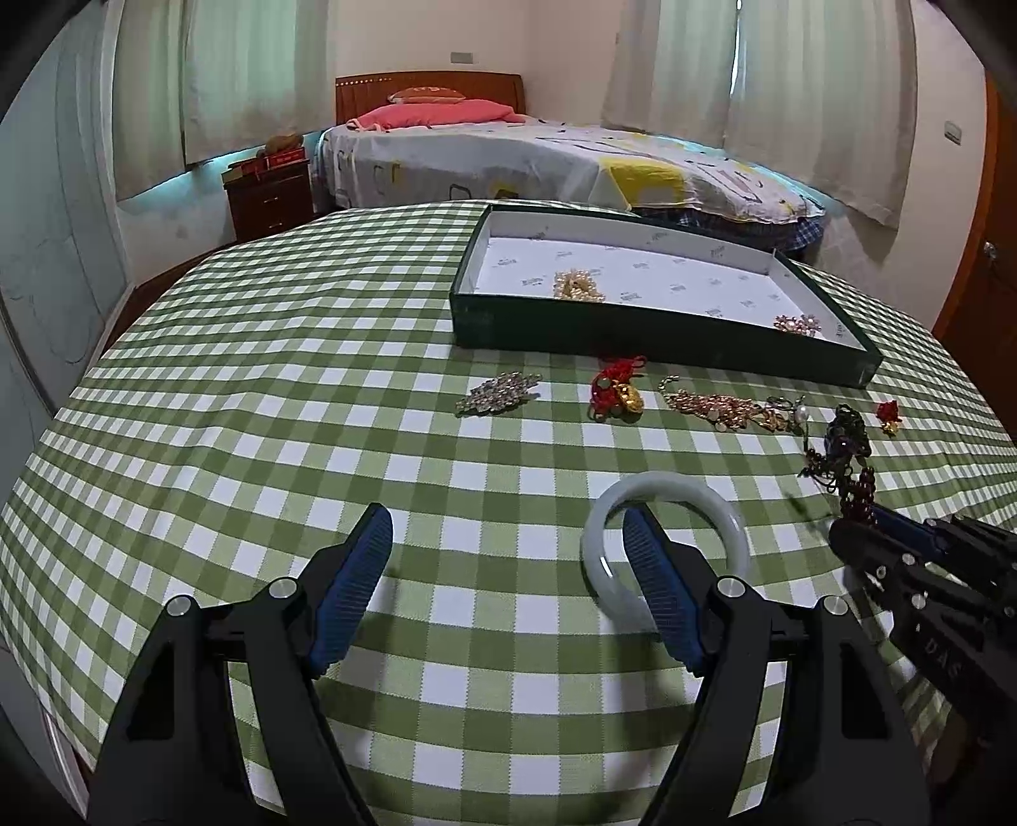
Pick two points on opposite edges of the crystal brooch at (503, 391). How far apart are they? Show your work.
True size ~ 4.9 cm
Edge pixels: (455, 410), (541, 378)
Size in pixels = sqrt((541 - 455)**2 + (410 - 378)**2) = 92 px
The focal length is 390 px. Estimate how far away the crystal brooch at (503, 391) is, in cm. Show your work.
Depth = focal length * true size / size in pixels = 390 * 4.9 / 92 = 20.8 cm
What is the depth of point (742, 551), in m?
0.13
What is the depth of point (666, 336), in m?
0.21
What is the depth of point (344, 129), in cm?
158.7
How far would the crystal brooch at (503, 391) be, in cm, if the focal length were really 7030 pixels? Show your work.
Depth = focal length * true size / size in pixels = 7030 * 4.9 / 92 = 374.4 cm
